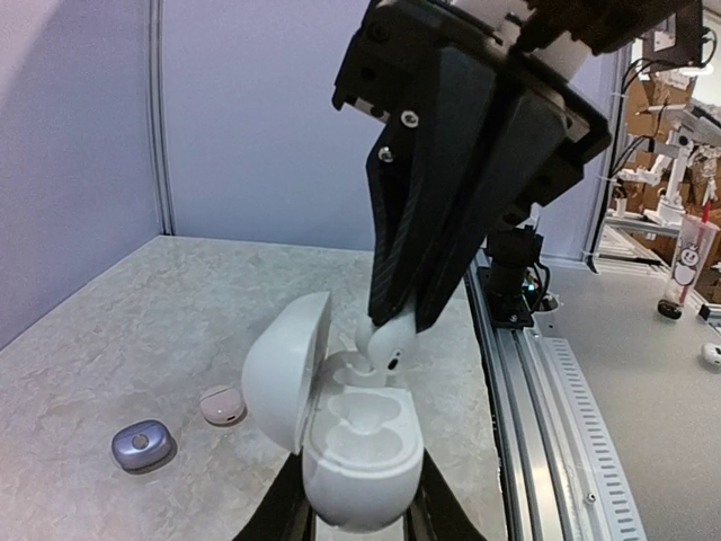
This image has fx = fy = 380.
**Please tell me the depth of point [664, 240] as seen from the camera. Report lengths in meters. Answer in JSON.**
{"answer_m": 1.038}

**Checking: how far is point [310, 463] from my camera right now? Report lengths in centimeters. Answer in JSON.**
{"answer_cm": 6.4}

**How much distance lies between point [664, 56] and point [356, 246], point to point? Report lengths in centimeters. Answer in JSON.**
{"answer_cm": 82.2}

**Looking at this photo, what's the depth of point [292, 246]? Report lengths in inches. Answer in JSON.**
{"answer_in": 31.9}

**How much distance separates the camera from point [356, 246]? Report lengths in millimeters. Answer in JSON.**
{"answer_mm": 856}

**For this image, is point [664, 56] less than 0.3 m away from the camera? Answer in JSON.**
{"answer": false}

